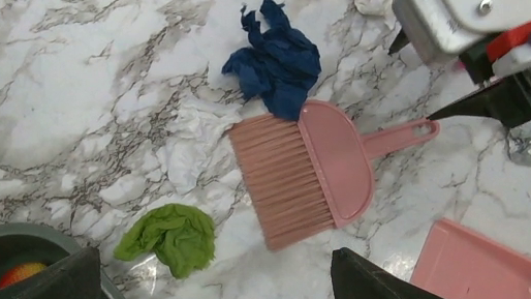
In this image, the closer of the pink dustpan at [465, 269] and the green scrap at [176, 231] to the gripper's fingertips is the green scrap.
Out of the blue scrap at [277, 70] and the thin pink handle, the one positioned farther from the gripper's fingertips is the thin pink handle.
